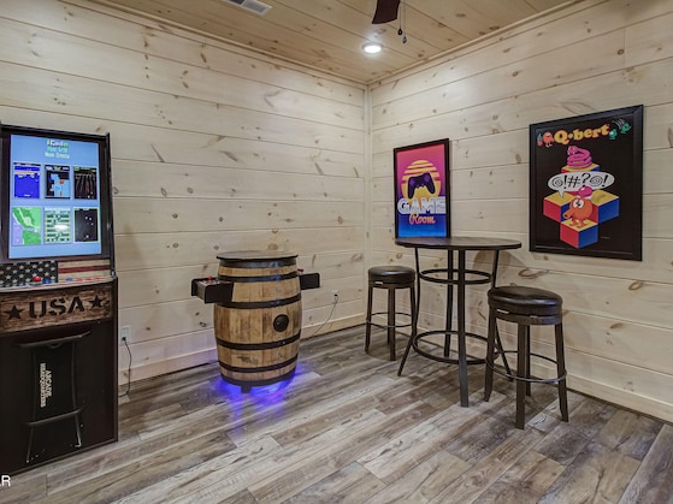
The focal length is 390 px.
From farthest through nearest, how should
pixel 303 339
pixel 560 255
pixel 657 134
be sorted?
pixel 303 339 → pixel 560 255 → pixel 657 134

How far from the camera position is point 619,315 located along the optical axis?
229 cm

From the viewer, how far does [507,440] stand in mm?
1963

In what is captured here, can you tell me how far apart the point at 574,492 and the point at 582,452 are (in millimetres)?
319

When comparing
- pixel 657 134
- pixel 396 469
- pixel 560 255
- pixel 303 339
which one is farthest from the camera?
pixel 303 339

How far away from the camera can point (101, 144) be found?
205 cm

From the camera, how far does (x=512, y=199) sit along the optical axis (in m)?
2.77

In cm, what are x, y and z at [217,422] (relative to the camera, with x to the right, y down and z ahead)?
(-65, 94, 218)

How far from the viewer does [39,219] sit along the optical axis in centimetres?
186

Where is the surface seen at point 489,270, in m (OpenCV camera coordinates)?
(1.15, 0.14, 2.96)

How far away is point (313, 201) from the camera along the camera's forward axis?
3555mm

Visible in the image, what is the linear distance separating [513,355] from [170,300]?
252 cm

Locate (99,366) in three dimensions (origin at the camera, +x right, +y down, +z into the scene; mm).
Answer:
(-1175, 567, 1978)

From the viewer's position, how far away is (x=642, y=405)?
2.20 m

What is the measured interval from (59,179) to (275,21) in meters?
1.69

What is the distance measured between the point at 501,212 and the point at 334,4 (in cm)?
179

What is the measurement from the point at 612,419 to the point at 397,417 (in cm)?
117

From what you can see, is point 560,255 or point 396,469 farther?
point 560,255

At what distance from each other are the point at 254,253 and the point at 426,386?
1.45m

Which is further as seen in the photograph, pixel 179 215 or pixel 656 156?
pixel 179 215

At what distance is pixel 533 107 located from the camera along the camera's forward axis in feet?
8.58

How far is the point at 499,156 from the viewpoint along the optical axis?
284 cm

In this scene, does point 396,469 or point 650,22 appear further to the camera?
point 650,22
